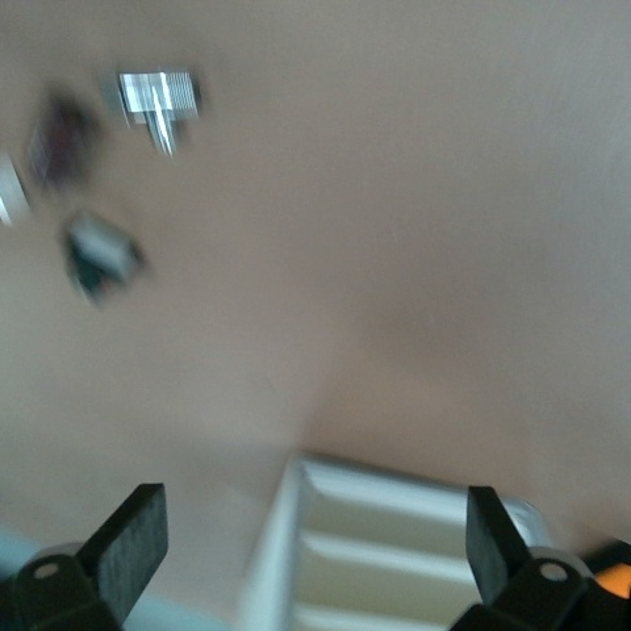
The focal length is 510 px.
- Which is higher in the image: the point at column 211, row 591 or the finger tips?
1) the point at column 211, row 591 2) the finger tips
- 2
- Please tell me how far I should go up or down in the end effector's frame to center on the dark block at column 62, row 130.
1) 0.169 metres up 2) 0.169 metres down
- 1
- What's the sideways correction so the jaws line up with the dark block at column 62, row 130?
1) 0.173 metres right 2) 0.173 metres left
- 2
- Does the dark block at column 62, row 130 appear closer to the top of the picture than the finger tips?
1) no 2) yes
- 2
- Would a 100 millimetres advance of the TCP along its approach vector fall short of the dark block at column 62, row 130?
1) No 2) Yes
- 2
